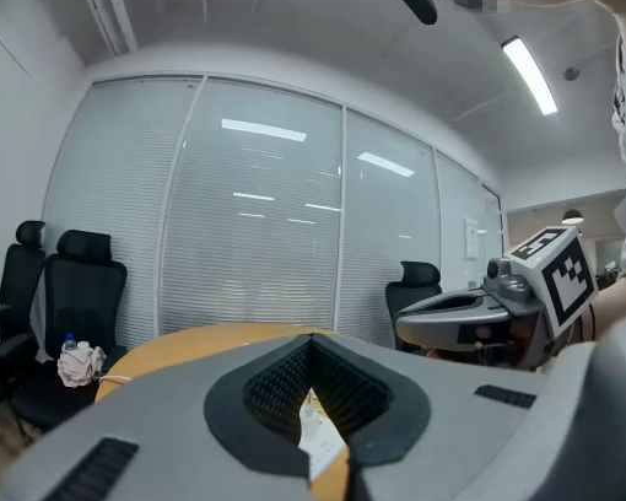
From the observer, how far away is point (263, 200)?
1.059 metres

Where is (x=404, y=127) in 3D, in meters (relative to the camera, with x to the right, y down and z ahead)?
(0.888, -1.185, 1.475)

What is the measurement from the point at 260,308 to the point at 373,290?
774mm

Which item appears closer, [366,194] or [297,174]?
[297,174]

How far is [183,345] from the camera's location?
23.49 inches

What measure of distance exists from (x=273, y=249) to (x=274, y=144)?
688 mm

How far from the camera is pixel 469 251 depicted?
172.0 cm

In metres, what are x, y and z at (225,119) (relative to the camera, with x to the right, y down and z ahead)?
(-0.573, -0.854, 0.982)

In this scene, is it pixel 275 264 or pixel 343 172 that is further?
pixel 343 172

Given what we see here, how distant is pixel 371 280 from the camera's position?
1.265 m

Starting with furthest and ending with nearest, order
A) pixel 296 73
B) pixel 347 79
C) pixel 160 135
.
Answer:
1. pixel 347 79
2. pixel 296 73
3. pixel 160 135

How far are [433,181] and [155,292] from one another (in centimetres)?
236.5

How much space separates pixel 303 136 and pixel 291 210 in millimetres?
545

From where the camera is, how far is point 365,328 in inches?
48.76

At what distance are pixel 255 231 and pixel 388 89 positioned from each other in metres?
1.959

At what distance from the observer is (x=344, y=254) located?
1.206m

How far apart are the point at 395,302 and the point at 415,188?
3.353ft

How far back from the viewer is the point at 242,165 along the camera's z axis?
1.022 metres

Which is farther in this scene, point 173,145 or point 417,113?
point 417,113

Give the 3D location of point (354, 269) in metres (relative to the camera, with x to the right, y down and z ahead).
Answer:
(0.276, 0.129, 1.226)

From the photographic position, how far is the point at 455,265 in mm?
1617

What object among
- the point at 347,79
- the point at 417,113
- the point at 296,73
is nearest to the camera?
the point at 296,73

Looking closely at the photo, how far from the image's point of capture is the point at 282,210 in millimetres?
1095
